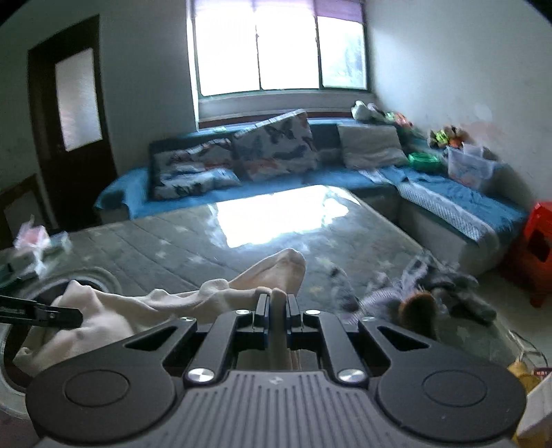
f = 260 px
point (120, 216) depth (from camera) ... 1.2 m.
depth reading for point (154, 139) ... 1.8 m.
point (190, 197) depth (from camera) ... 1.6 m.
